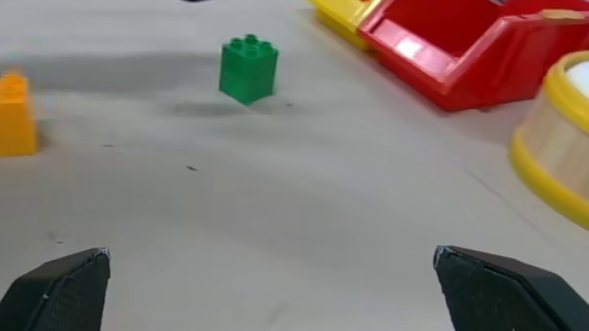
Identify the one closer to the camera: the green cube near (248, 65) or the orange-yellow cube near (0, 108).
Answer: the orange-yellow cube
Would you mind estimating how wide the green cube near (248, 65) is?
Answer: 4.0 centimeters
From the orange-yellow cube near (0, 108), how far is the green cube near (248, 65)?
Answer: 16.8 centimeters
